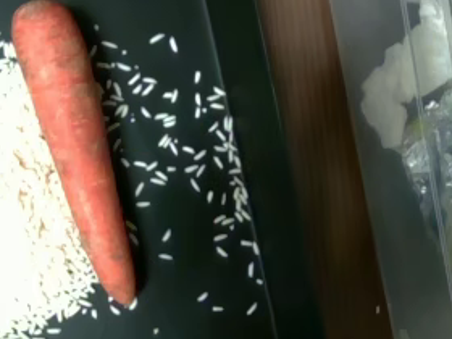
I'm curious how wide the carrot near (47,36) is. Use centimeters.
approx. 2.2 centimeters
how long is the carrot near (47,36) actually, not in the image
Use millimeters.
approx. 136 millimeters
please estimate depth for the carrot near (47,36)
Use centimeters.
approx. 21.6 centimeters
